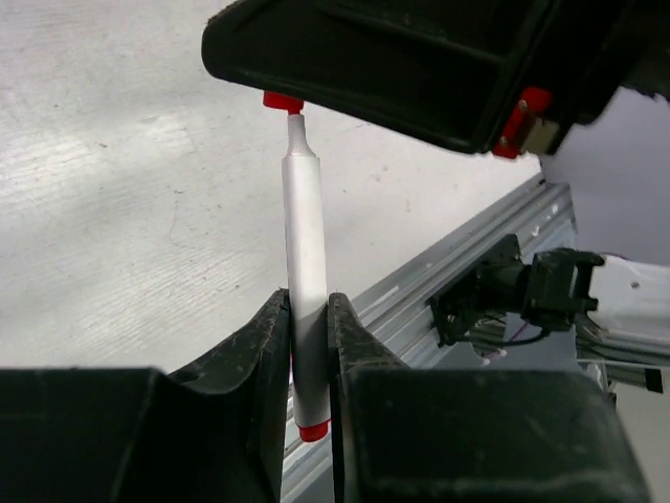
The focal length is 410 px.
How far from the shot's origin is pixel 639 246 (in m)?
0.658

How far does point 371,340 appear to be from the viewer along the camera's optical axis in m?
0.098

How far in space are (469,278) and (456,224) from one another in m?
0.069

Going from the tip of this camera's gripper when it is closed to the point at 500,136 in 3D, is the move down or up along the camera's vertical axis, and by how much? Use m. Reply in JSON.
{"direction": "up", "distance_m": 0.049}

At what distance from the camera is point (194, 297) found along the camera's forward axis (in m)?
0.316

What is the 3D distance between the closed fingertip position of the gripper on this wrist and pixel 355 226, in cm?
26.9

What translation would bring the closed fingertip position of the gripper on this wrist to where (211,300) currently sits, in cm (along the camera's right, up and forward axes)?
(-8.6, -1.8, 17.5)

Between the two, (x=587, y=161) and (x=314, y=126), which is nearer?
(x=314, y=126)

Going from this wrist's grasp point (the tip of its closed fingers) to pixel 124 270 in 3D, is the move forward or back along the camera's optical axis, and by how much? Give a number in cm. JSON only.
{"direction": "forward", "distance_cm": 13.5}

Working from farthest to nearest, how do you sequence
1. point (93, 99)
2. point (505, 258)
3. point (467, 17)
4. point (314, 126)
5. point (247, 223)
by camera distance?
point (505, 258) > point (314, 126) > point (247, 223) > point (93, 99) > point (467, 17)

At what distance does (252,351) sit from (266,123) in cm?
29.3

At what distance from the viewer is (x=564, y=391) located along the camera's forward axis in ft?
0.110

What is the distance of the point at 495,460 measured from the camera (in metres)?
0.030

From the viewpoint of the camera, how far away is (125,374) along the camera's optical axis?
0.035m

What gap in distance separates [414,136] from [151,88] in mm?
248

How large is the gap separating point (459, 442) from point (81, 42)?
1.076 feet

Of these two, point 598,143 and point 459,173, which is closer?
point 459,173

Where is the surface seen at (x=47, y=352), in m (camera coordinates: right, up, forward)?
(-0.178, -0.062, 0.259)

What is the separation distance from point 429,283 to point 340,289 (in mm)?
136

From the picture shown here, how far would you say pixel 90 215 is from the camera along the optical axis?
27.2cm

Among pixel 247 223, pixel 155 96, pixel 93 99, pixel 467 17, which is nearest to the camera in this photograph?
pixel 467 17

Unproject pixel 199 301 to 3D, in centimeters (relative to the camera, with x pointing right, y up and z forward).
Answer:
(-9.9, -3.5, 31.8)

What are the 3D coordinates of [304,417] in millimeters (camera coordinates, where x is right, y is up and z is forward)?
(-7, -50, 127)

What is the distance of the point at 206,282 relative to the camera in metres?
0.321

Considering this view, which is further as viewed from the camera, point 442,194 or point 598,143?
point 598,143

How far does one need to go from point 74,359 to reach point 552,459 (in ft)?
1.000

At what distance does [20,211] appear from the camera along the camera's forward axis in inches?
9.79
